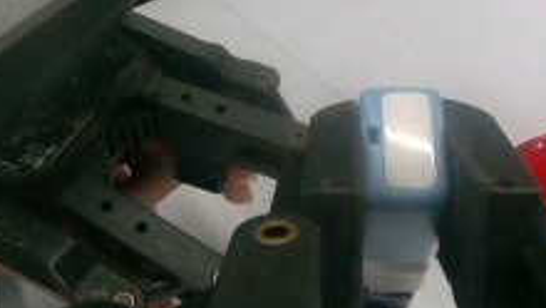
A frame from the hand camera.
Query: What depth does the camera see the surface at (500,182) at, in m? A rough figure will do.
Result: 0.07
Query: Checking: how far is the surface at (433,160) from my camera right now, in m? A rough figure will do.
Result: 0.09
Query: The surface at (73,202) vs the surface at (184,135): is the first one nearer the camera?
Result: Yes
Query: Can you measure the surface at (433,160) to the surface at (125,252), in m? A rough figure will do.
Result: 0.08
